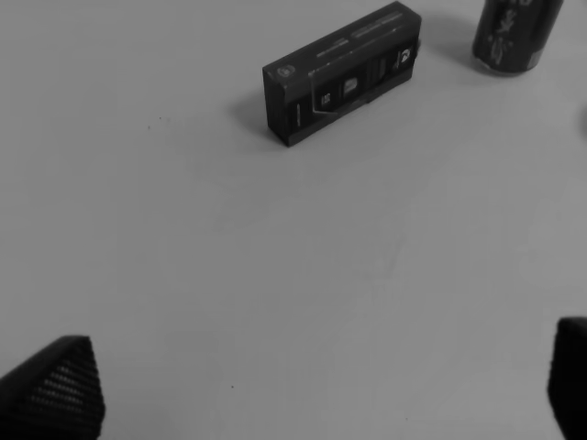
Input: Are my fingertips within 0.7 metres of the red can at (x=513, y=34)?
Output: Yes.
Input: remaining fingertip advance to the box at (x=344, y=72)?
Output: About 0.34 metres.
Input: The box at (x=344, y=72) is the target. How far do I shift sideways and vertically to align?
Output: Right 0.05 metres, up 0.03 metres.
